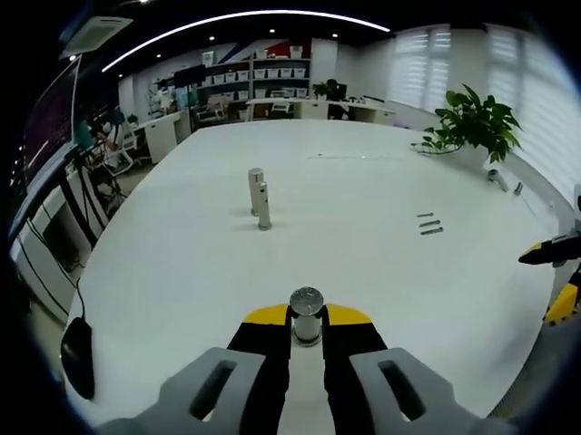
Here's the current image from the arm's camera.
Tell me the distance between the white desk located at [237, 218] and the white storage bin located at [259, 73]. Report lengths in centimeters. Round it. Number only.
501
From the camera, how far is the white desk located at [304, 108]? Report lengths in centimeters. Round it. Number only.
245
